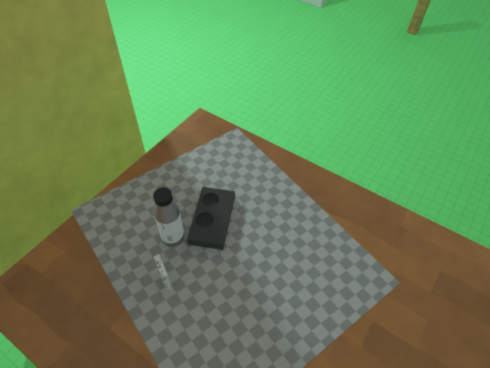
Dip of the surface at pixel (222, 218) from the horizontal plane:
0 degrees
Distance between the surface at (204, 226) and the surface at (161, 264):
5 inches
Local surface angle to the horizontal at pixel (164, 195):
0 degrees
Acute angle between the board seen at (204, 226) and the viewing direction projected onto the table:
8 degrees
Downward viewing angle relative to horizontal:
51 degrees
